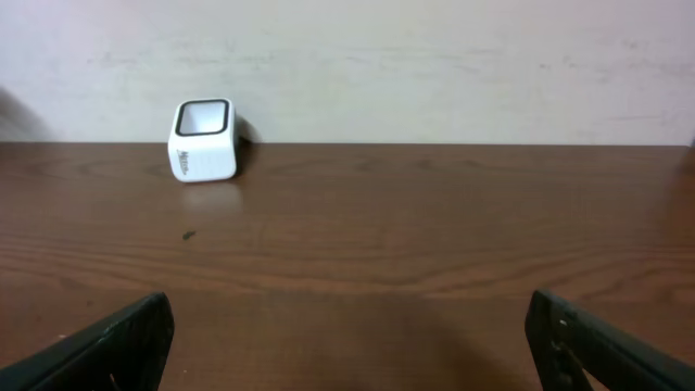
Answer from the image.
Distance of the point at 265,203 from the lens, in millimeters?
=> 454
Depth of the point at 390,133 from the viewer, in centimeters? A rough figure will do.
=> 61
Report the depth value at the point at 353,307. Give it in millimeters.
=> 307
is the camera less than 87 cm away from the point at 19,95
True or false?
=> true
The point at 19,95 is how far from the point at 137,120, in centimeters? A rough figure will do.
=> 20
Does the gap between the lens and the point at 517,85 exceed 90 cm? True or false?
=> false
